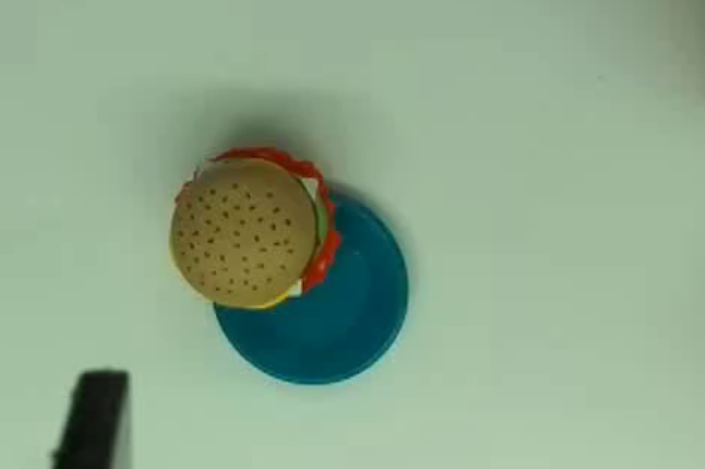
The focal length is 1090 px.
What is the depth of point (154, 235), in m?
0.568
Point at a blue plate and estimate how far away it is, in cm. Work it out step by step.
Location: (313, 338)
Opposite edges: (261, 368), (393, 238)
Span in the image = √((393 - 261)² + (368 - 238)²) = 185 px
Physical span ≈ 9.4 cm
Depth = focal length · physical span / span in the image = 1090 · 9.4 / 185 = 55.4 cm
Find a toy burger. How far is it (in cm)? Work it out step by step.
Location: (254, 219)
Opposite edges: (225, 152), (278, 302)
Span in the image = √((278 - 225)² + (302 - 152)²) = 159 px
Physical span ≈ 7.2 cm
Depth = focal length · physical span / span in the image = 1090 · 7.2 / 159 = 49.4 cm
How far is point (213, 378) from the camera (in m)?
0.573
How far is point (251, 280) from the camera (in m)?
0.488
